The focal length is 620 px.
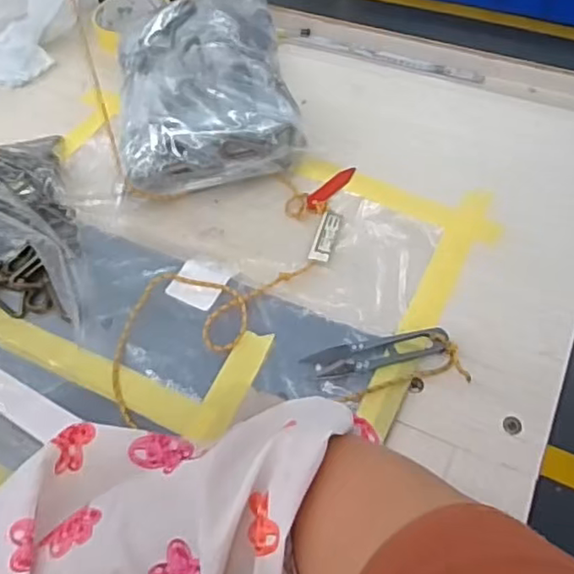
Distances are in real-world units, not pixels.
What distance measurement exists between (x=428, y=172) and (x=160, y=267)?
24.4 cm

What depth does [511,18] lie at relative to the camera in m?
1.999

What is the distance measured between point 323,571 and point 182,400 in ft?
0.624

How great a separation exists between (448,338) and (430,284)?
55 mm

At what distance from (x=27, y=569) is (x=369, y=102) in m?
0.451

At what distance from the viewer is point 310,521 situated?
10.95 inches

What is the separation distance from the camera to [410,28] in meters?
2.301

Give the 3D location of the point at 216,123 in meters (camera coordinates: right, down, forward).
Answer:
(-0.055, -0.136, 0.499)

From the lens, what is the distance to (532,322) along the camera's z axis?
1.450 ft

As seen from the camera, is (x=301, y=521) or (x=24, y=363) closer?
(x=301, y=521)

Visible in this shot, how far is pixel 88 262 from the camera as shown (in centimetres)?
50.4

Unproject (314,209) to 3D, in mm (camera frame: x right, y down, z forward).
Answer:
(25, -68, 517)

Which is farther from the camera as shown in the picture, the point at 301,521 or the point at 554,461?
the point at 554,461

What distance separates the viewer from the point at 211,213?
1.756ft

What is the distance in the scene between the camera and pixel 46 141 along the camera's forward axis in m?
0.597

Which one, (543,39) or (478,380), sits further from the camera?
(543,39)

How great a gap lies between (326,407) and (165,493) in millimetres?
85

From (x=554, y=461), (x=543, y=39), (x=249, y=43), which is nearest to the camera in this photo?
(x=249, y=43)

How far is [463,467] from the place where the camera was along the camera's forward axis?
397 millimetres

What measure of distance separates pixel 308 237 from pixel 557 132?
26.2 cm

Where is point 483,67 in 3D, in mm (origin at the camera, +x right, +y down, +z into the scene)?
(201, -224, 595)

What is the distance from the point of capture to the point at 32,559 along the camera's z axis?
30.2 centimetres

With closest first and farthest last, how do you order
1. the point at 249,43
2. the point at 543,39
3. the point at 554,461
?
the point at 249,43, the point at 554,461, the point at 543,39
